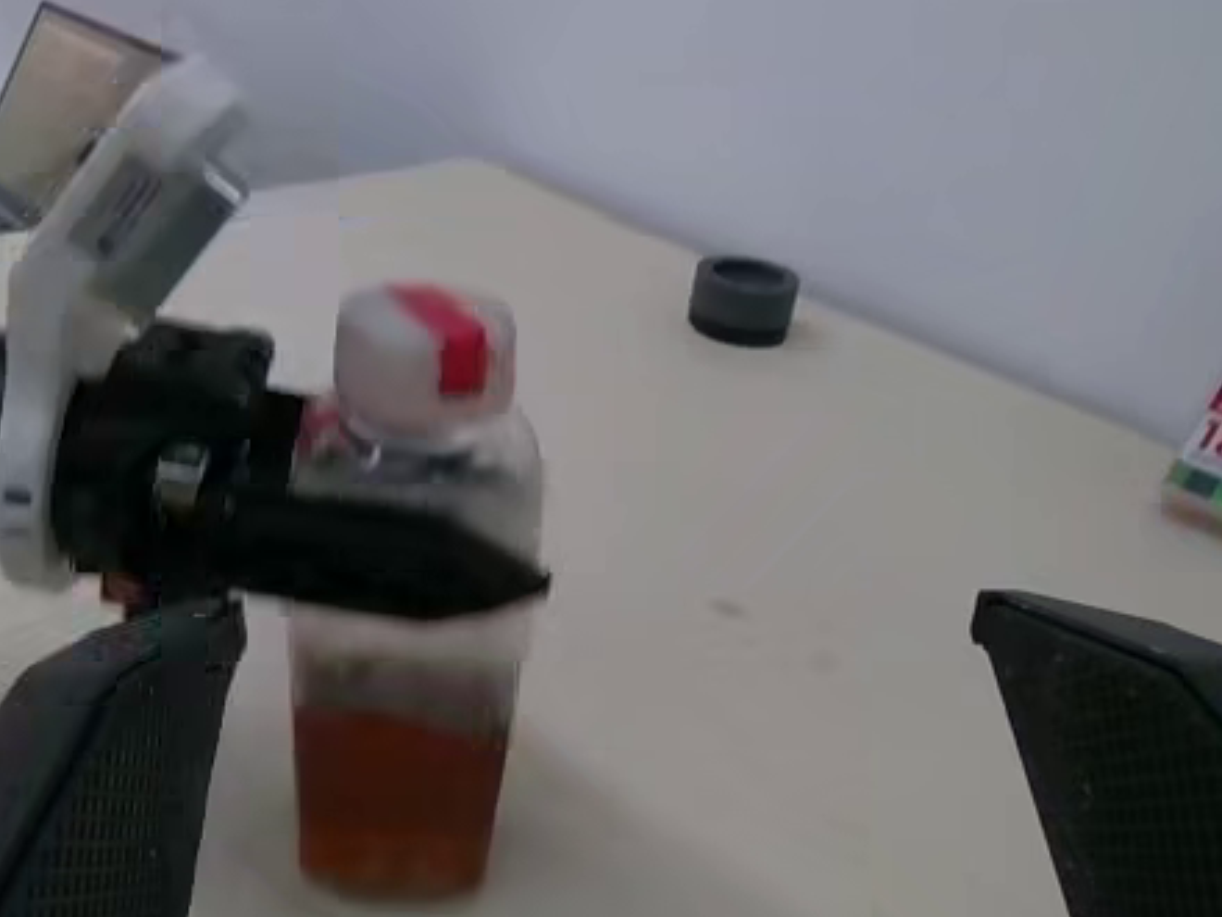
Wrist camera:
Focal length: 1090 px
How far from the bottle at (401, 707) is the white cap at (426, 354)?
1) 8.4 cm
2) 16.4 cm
1
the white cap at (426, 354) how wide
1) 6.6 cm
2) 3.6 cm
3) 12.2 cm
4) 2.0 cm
2
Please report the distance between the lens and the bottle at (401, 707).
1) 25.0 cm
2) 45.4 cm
1
